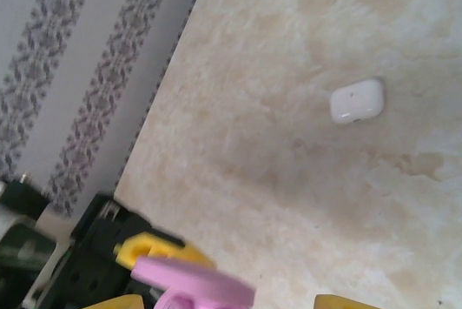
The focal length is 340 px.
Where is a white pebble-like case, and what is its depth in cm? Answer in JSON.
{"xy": [359, 100], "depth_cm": 37.9}
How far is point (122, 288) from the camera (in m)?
0.219
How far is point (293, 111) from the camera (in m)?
0.459
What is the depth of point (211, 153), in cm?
54.3
